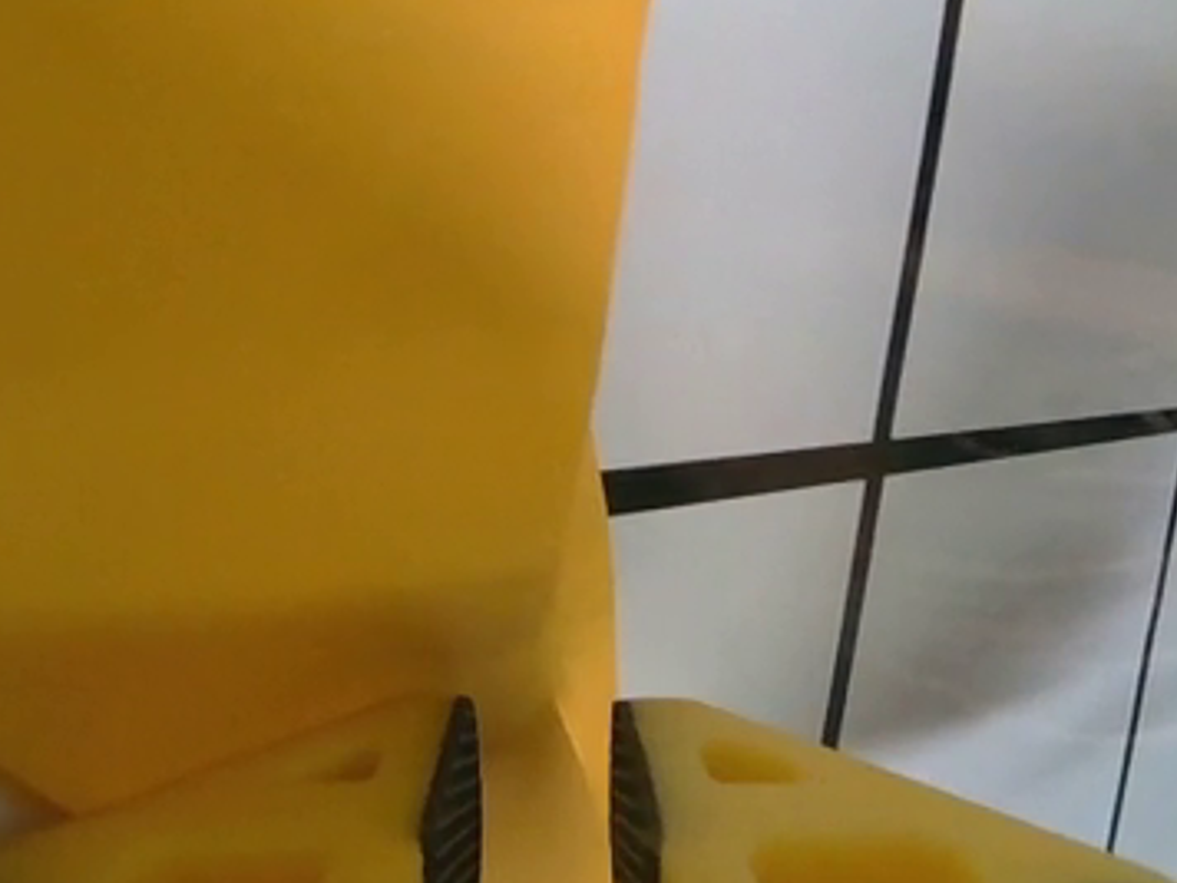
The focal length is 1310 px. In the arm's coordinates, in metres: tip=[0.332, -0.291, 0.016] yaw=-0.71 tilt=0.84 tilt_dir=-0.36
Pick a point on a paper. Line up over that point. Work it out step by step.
Paper: pixel (38, 140)
Going straight down, the gripper lands at: (497, 731)
Gap right in the picture ~ -0.031 m
Gap up in the picture ~ 0.046 m
Picture right, in the arm's axes = (cos(yaw), sin(yaw)) = (cos(-0.71), sin(-0.71)) = (0.758, -0.652)
Picture up, in the arm's axes = (-sin(yaw), cos(yaw)) = (0.652, 0.758)
Move = gap right * picture right + gap up * picture up = -0.031 * (0.758, -0.652) + 0.046 * (0.652, 0.758) = (0.006, 0.055) m
Goal = tip + move = (0.332, -0.291) + (0.006, 0.055) = (0.338, -0.236) m
Length of the move = sqrt(0.006**2 + 0.055**2) = 0.055 m
Lined up already (within 0.02 m)? 0.055 >= 0.02, so no
